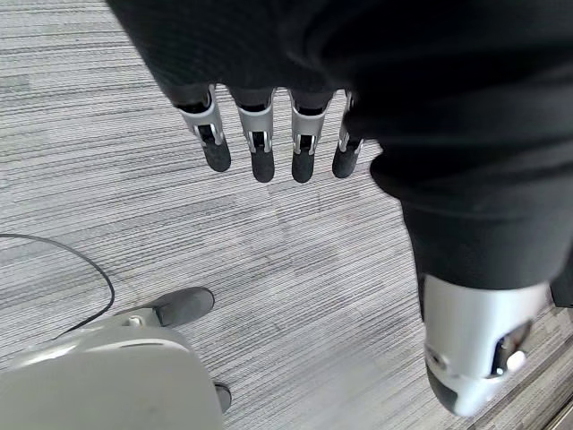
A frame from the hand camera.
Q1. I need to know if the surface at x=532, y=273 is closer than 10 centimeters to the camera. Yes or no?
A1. Yes

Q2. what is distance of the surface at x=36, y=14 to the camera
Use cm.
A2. 53.6 centimeters, roughly.

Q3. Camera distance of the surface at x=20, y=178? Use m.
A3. I'd estimate 0.509 meters.

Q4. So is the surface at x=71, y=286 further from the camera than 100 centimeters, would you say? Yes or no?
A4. No

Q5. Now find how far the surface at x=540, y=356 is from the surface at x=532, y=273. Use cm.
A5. approx 128.2 centimeters

